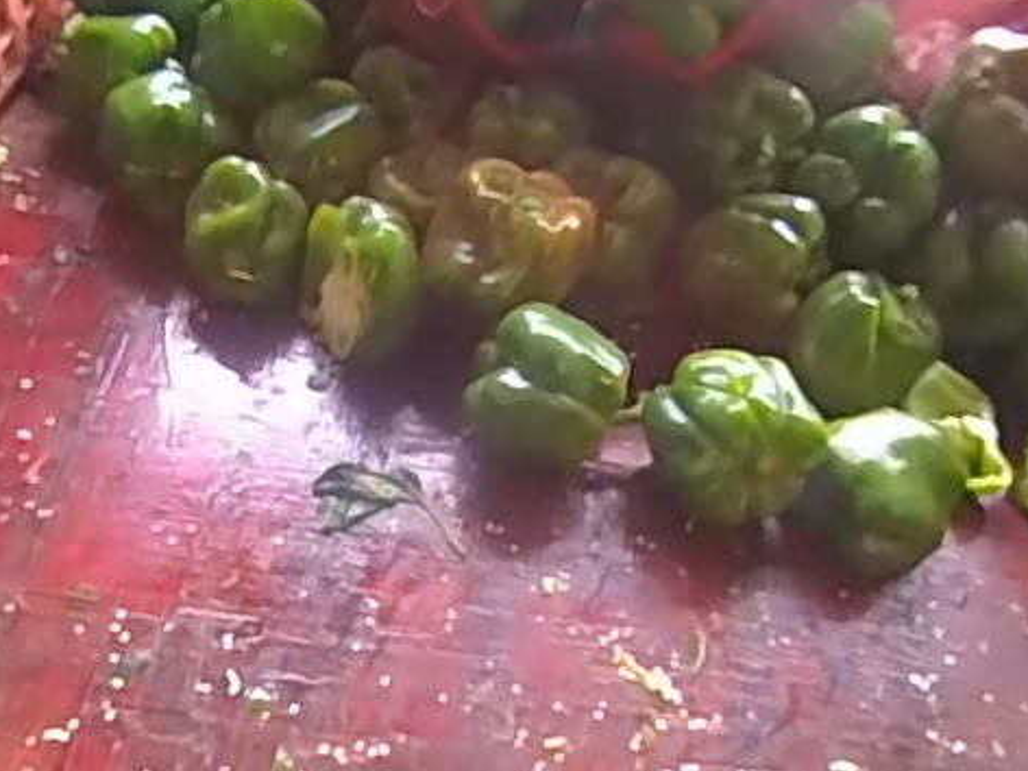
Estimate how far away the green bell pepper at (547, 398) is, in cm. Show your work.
Endpoints: (586, 321), (503, 461)
Real size ≈ 8.9 cm
Apparent size = √((586 - 503)² + (461 - 321)²) = 163 px
Focal length ≈ 1220 px
Depth = focal length × real size / apparent size = 1220 × 8.9 / 163 = 66.6 cm
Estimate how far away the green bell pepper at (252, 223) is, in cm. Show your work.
Endpoints: (242, 155), (242, 309)
Real size ≈ 9.4 cm
Apparent size = 309 - 155 = 154 px
Depth = focal length × real size / apparent size = 1220 × 9.4 / 154 = 74.5 cm
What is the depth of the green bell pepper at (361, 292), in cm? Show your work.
Endpoints: (361, 196), (361, 368)
Real size ≈ 10.4 cm
Apparent size = 368 - 196 = 172 px
Depth = focal length × real size / apparent size = 1220 × 10.4 / 172 = 73.8 cm
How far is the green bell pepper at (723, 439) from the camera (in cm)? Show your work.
Endpoints: (643, 437), (828, 437)
Real size ≈ 10.0 cm
Apparent size = 828 - 643 = 185 px
Depth = focal length × real size / apparent size = 1220 × 10.0 / 185 = 65.9 cm
